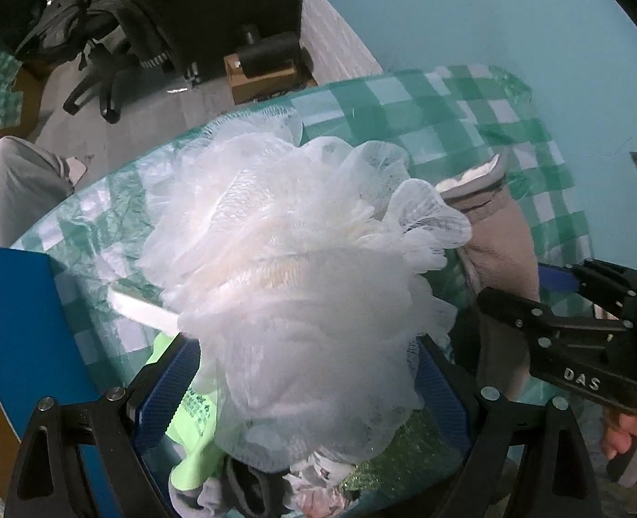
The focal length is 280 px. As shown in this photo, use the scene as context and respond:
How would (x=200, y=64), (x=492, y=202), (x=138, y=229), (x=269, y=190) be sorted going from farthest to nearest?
(x=200, y=64) > (x=138, y=229) > (x=492, y=202) > (x=269, y=190)

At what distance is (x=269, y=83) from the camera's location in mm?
868

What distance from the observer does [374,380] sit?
0.316ft

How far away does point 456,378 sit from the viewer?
7.8cm

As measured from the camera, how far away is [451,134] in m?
0.22

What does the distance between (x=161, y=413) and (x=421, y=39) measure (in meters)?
0.58

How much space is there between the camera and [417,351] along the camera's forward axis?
0.10 metres

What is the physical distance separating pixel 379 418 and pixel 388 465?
11.3 centimetres

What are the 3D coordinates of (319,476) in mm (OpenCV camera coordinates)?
(3, 154, 156)

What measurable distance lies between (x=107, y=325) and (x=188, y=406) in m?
0.10

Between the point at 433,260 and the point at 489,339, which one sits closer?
the point at 433,260

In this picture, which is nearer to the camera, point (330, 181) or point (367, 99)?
point (330, 181)

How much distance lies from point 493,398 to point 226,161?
0.408 feet

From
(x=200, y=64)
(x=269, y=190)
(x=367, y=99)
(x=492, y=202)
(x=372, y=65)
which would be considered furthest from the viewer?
(x=200, y=64)

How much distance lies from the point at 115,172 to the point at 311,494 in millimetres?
311

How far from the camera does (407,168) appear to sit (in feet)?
0.69

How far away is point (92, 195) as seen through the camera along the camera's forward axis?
0.18 metres

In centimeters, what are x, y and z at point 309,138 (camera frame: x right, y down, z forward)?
(-0.6, -9.4, 20.6)

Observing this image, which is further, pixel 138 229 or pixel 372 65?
pixel 372 65

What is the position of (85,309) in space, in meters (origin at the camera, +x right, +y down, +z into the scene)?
(-0.201, 0.045, 0.179)

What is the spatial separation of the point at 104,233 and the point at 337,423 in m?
0.22

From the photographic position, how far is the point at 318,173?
0.10 meters

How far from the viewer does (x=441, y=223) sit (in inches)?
4.26
